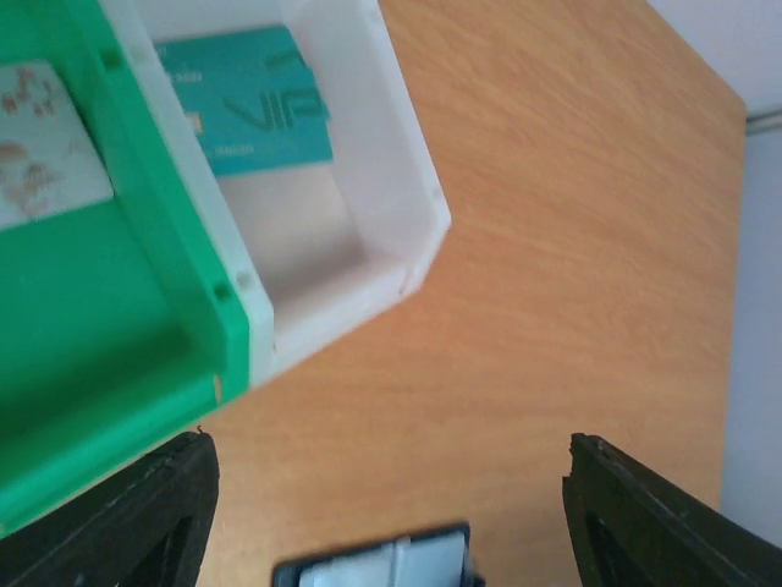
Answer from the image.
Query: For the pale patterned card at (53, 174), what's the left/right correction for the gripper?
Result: left: 14.3 centimeters
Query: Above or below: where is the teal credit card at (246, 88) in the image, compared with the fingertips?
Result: above
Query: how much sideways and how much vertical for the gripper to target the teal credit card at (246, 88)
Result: left: 7.6 centimeters; up: 5.8 centimeters
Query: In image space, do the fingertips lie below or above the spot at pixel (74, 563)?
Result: above
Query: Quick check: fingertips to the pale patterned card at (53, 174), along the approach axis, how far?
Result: about 12.7 centimeters
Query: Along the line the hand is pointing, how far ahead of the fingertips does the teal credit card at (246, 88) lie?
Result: about 19.4 centimeters
